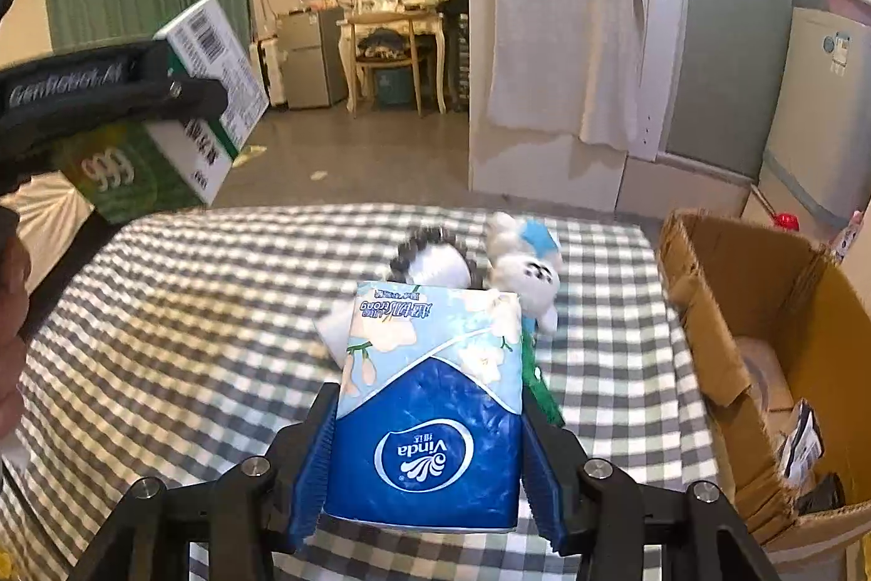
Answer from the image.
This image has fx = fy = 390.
Q: Relative to the camera, is the cardboard box at (738, 277) closer or farther than the blue Vinda tissue pack at (428, 410)?
1. closer
2. farther
A: 2. farther
Q: Is the blue Vinda tissue pack at (428, 410) less broad than 89 mm?
1. Yes
2. No
A: 1. Yes
Q: which direction does the cardboard box at (738, 277) need to be dragged to reach the blue Vinda tissue pack at (428, 410), right or left?
1. left
2. right
A: 1. left
